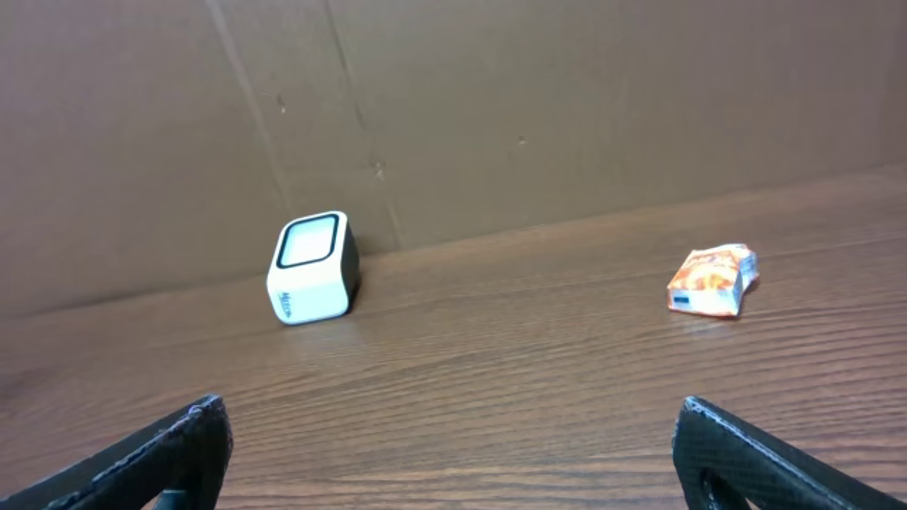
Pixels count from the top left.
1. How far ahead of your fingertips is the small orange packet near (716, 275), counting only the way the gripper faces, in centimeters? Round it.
Counting only the direction the gripper points, the small orange packet near (716, 275) is ahead of the jaw tips by 26 centimeters.
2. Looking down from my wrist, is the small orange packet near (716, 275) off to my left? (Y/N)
N
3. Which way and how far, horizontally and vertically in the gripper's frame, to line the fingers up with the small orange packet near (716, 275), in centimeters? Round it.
Aligning the claw with the small orange packet near (716, 275) in the gripper's own frame takes 22 centimeters to the right and 10 centimeters down.
